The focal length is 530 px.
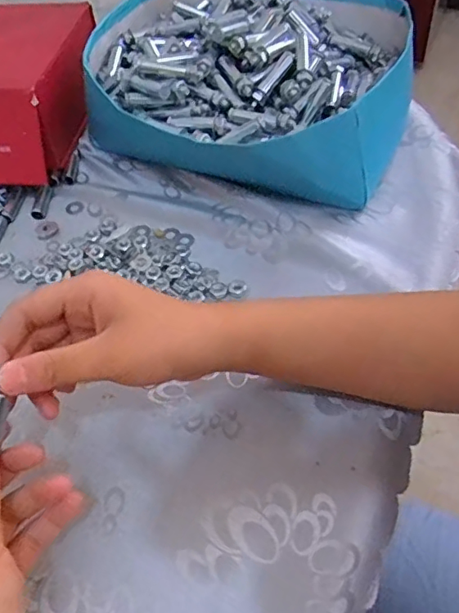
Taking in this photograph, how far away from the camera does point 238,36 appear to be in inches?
18.64

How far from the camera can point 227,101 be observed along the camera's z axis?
17.65 inches

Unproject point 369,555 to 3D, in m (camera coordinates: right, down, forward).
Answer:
(0.079, 0.141, 0.301)

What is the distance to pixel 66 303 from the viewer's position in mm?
283

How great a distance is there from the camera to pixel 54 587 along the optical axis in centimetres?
30.0

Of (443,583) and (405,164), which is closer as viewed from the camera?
(443,583)

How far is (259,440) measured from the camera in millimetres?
341

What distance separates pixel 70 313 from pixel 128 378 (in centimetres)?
4.6

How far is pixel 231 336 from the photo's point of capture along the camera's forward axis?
299 millimetres

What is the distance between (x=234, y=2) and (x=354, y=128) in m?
0.232

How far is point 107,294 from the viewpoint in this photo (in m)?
0.282

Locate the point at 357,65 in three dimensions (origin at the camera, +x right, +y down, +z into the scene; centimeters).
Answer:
(12.1, -22.7, 49.9)

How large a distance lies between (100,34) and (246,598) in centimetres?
47.4

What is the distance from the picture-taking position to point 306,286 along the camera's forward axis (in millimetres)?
417

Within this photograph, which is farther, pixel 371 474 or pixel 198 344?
pixel 371 474

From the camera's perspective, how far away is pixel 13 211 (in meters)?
0.487

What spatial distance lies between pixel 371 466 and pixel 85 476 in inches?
6.96

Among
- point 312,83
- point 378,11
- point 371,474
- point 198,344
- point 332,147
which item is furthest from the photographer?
point 378,11

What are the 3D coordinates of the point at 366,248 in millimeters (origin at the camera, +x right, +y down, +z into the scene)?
(110, -47, 426)

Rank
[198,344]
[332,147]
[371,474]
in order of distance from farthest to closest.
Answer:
[332,147], [371,474], [198,344]

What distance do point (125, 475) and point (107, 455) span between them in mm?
18

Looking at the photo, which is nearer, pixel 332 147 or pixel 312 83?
pixel 332 147

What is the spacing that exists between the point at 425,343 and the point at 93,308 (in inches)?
7.56
